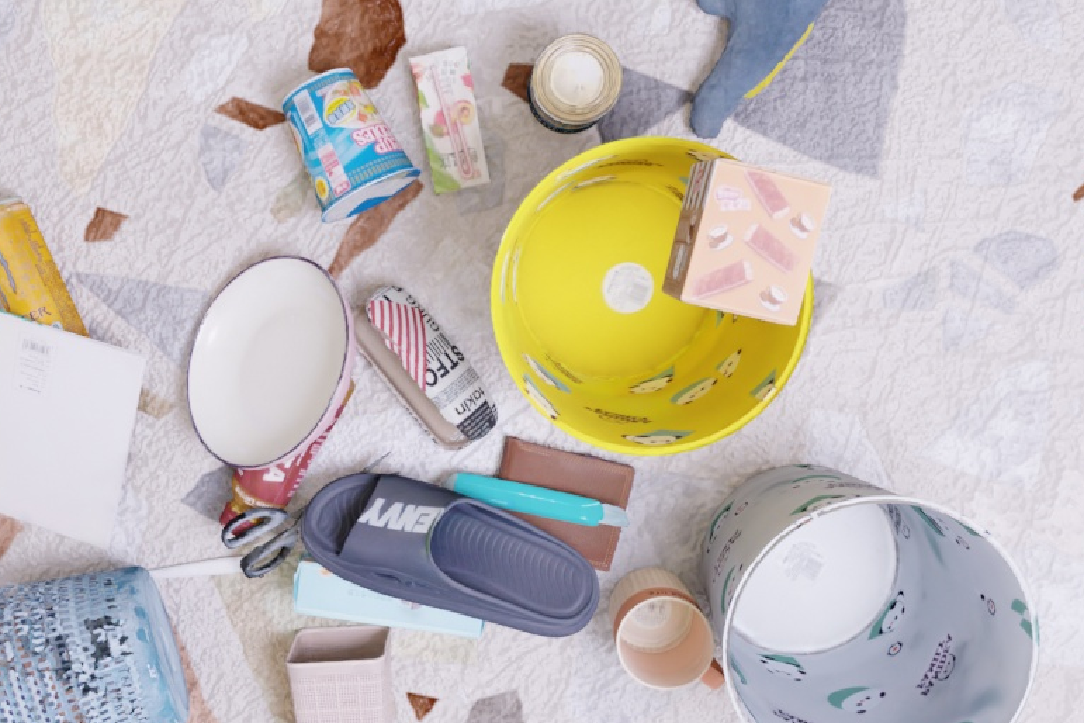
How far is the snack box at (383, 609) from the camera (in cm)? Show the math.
Edge pixels: (294, 573), (479, 637)
Actual size parallel to the image plane ≈ 17.8 cm
Size in the image = sqrt((479 - 294)^2 + (637 - 573)^2) = 196 px
Focal length ≈ 1290 px
Distance from the camera = focal length * actual size / size in the image = 1290 * 17.8 / 196 = 117.2 cm
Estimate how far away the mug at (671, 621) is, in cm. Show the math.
Edge pixels: (664, 568), (664, 689)
Actual size parallel to the image plane ≈ 10.7 cm
Size in the image = 689 - 568 = 121 px
Distance from the camera = focal length * actual size / size in the image = 1290 * 10.7 / 121 = 114.1 cm
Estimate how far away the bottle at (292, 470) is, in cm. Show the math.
Edge pixels: (354, 380), (221, 522)
Actual size parallel to the image plane ≈ 17.7 cm
Size in the image = sqrt((354 - 221)^2 + (522 - 380)^2) = 195 px
Distance from the camera = focal length * actual size / size in the image = 1290 * 17.7 / 195 = 117.1 cm
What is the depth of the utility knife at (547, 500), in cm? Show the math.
Edge pixels: (444, 483), (628, 520)
Actual size parallel to the image plane ≈ 16.8 cm
Size in the image = sqrt((628 - 444)^2 + (520 - 483)^2) = 188 px
Distance from the camera = focal length * actual size / size in the image = 1290 * 16.8 / 188 = 115.3 cm
